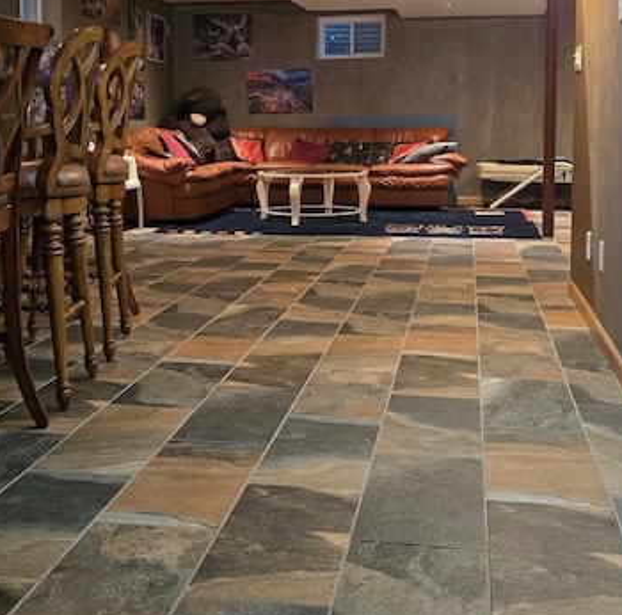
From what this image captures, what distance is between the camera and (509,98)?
10.8 m

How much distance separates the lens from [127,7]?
9.58 meters

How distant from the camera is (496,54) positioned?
1076 centimetres

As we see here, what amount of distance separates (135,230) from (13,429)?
516cm

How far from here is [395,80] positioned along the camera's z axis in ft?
36.1

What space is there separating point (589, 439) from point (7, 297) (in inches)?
64.8

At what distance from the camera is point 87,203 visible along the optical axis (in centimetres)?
333

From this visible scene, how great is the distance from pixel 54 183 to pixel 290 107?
8.80 meters

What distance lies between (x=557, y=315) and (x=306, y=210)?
16.4 feet

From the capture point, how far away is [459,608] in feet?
5.63

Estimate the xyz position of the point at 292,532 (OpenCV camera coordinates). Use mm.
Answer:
(-41, 472, 2007)

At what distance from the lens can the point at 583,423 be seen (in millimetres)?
2723

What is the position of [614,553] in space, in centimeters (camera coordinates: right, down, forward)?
(61, 49, 193)

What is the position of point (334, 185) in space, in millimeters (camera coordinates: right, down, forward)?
(250, -1279, 9511)

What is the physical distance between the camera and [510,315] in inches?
166

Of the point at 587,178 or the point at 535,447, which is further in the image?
the point at 587,178

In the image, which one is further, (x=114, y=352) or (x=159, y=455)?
(x=114, y=352)

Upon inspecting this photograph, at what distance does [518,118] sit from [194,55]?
405 cm

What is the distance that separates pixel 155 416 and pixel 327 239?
441cm

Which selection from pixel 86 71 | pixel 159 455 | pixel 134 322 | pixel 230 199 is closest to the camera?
pixel 159 455

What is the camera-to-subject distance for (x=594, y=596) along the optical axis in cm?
176

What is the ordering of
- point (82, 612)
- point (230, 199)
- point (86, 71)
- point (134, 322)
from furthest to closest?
point (230, 199), point (134, 322), point (86, 71), point (82, 612)

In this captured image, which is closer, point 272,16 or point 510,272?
point 510,272
